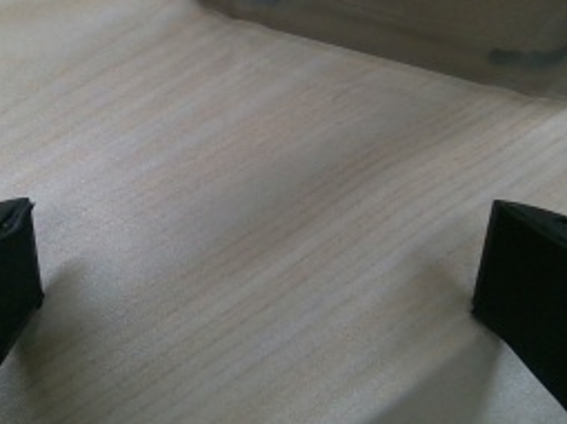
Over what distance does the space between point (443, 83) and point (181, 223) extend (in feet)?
0.26

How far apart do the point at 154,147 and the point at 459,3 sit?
0.10m

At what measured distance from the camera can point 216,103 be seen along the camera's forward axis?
0.401ft

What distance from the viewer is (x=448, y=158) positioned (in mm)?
124

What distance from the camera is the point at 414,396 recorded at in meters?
0.10

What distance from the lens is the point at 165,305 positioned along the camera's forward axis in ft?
0.33

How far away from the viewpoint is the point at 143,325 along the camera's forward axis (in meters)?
0.10

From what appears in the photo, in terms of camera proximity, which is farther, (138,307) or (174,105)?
(174,105)

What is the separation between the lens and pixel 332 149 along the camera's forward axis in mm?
121

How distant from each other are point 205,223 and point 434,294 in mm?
52

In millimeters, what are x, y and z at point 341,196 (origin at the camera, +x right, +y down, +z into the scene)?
(13, -4, 116)

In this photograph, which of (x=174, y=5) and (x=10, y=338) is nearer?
(x=10, y=338)

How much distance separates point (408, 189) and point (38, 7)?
113 millimetres

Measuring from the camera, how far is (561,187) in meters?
0.12

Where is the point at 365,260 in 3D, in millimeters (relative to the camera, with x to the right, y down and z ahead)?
(18, 11, 110)

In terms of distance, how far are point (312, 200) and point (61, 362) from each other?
0.07 meters

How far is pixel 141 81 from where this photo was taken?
122 mm

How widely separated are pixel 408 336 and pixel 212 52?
86 mm

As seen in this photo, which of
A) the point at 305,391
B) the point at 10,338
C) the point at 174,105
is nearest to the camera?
the point at 10,338

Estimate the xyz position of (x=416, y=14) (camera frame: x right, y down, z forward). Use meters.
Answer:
(0.038, -0.057, 0.143)

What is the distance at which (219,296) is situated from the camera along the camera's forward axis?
4.04 inches

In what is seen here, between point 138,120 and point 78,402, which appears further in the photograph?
point 138,120

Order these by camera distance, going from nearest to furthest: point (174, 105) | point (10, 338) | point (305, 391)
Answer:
point (10, 338) < point (305, 391) < point (174, 105)
